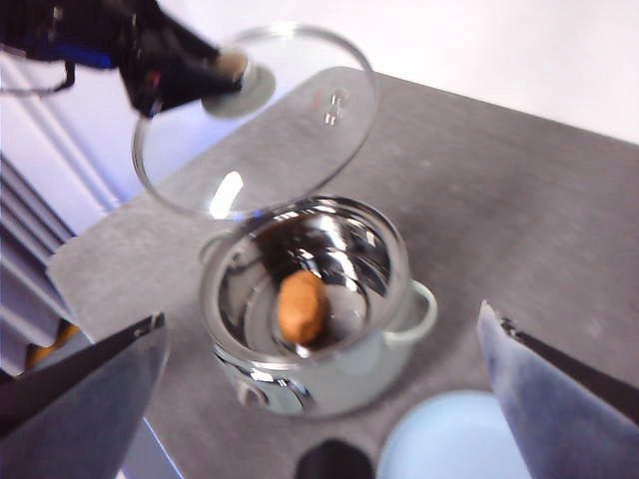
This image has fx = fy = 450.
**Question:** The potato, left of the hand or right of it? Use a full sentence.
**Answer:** Measured against the claw, the potato lies left.

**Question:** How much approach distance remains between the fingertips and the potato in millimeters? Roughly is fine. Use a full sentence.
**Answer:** The fingertips would draw level with the potato after a forward move of 328 mm.

